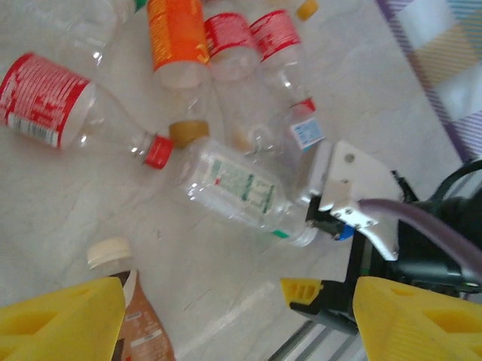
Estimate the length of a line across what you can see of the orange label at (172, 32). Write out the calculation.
Real size ≈ 5.3 cm
Edge pixels: (151, 35), (204, 28)
Size in the image = √((204 - 151)² + (35 - 28)²) = 53 px
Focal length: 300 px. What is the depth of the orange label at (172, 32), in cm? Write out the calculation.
Depth = focal length · real size / size in the image = 300 · 5.3 / 53 = 30.0 cm
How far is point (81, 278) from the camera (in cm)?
24.4
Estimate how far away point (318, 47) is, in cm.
46.5
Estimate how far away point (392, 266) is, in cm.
19.7
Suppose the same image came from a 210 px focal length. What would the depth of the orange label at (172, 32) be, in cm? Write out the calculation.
Depth = focal length · real size / size in the image = 210 · 5.3 / 53 = 21.0 cm
